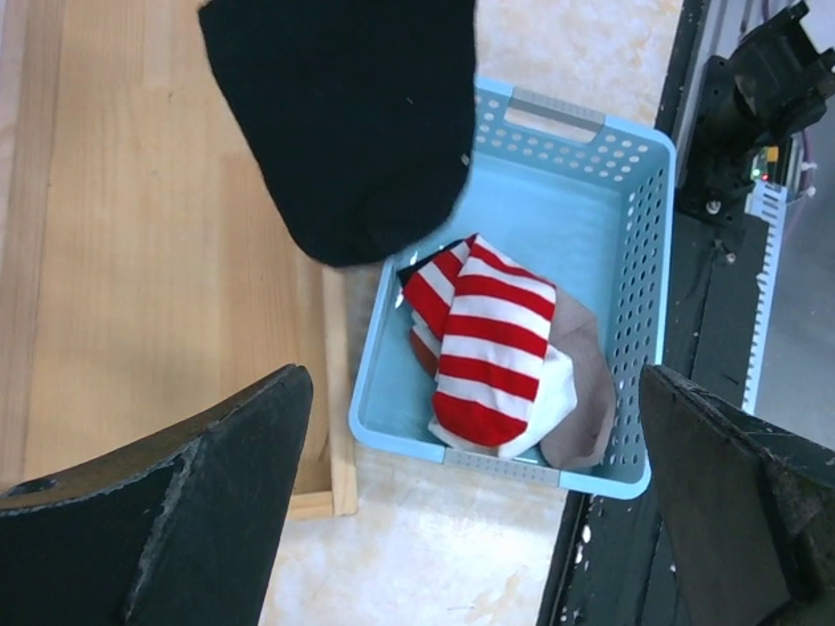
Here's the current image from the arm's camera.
gap fingertips the Santa sock at (499, 307):
0.262 metres
L/R of the blue basket at (567, 201) w.r.t. gripper:
right
the black sock at (340, 61) side relative to gripper (left/right):
left
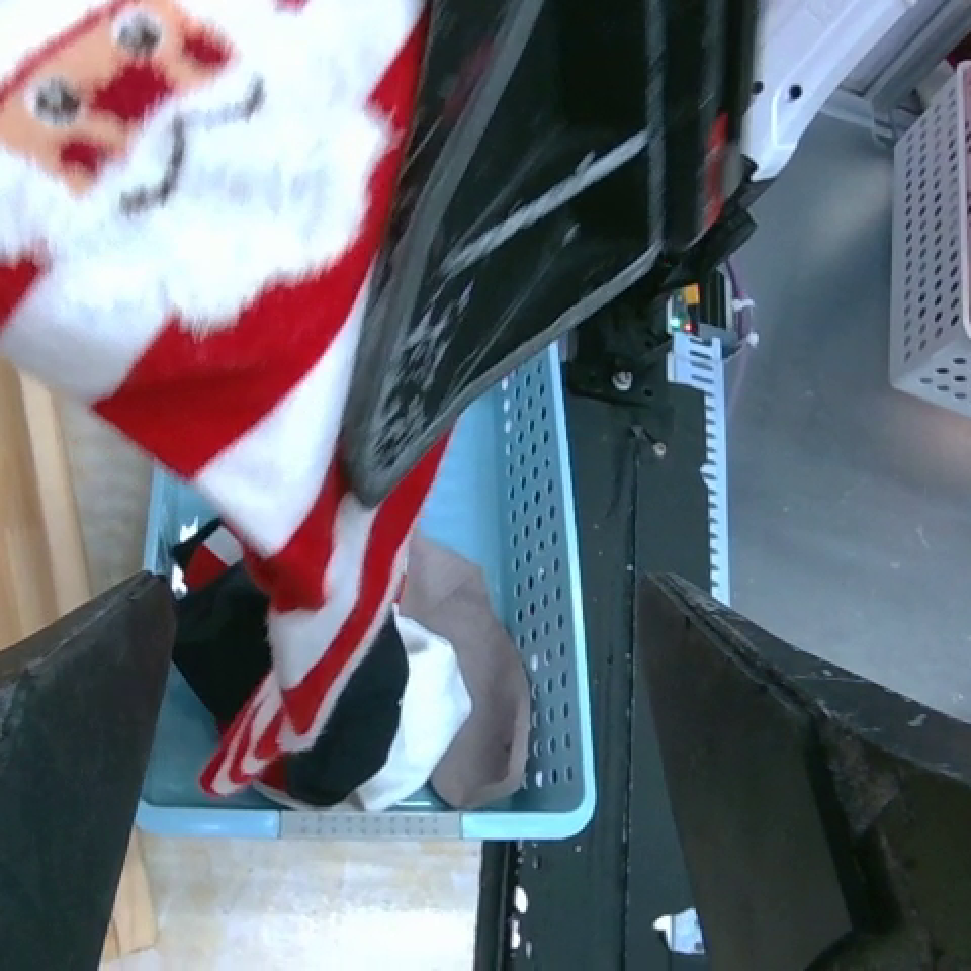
gap fingertips the blue basket at (498, 510):
0.387 metres
